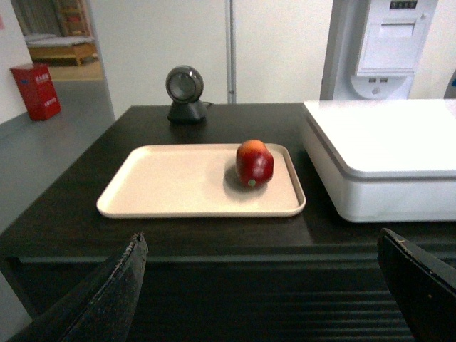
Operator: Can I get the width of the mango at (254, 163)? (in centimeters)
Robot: 5.8
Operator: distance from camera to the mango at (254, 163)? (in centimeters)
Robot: 42.6
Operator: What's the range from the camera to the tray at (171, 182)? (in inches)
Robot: 18.9
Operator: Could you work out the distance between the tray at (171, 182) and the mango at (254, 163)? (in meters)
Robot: 0.149
